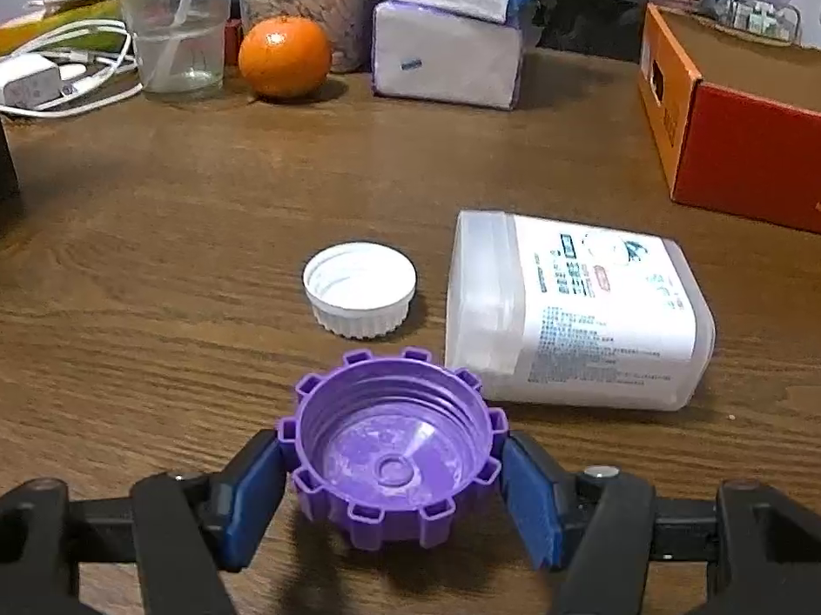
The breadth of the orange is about 63 millimeters.
